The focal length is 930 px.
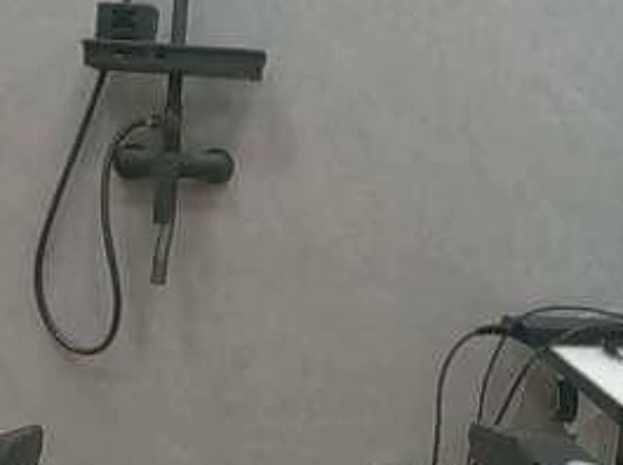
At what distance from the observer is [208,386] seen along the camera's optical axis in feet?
5.15

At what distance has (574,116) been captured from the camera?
154.6 cm

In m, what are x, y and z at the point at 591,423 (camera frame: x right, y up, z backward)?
(0.384, -0.265, -1.329)

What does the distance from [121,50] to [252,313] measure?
48.9 cm

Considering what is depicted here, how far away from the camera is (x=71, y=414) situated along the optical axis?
61.58 inches

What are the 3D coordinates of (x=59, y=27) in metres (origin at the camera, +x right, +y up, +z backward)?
(-0.414, 0.339, -1.489)

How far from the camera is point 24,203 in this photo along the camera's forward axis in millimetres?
1518

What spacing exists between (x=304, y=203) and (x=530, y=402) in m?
0.50

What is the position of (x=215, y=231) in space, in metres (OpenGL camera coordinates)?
(-0.163, 0.002, -1.541)

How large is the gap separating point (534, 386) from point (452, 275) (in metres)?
0.22

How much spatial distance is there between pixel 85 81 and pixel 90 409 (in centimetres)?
56.0

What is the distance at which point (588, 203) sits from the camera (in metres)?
1.56

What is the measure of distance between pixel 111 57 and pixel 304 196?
39.1cm

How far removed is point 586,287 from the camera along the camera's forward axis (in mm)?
1580

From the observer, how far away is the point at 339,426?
62.59 inches

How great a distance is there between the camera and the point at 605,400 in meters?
1.10

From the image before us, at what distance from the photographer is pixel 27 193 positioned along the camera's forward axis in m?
1.52

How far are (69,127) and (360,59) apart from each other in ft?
1.61
